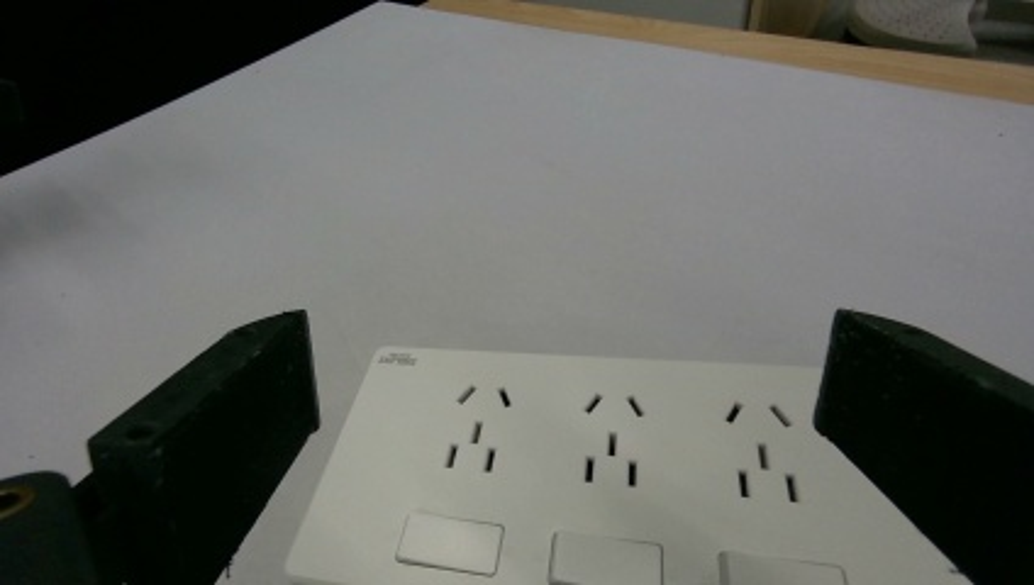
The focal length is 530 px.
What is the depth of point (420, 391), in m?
0.189
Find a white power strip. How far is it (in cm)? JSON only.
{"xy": [530, 469], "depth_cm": 16.3}
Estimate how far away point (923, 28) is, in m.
1.445
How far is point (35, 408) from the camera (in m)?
0.243
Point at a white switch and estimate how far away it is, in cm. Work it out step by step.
Pixel: (447, 542)
Edge pixels: (404, 536), (498, 552)
Span in pixels = sqrt((498 - 404)^2 + (552 - 536)^2) = 95 px
Actual span: about 2.8 cm
Distance = focal length * actual span / span in pixels = 530 * 2.8 / 95 = 15.6 cm
